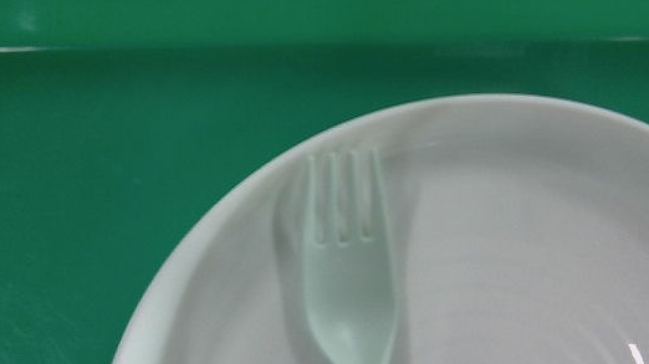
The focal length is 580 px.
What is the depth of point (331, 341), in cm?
14.3
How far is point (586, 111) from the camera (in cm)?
13.1
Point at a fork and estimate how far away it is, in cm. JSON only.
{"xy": [347, 260], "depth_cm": 14.3}
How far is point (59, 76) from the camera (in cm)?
15.1
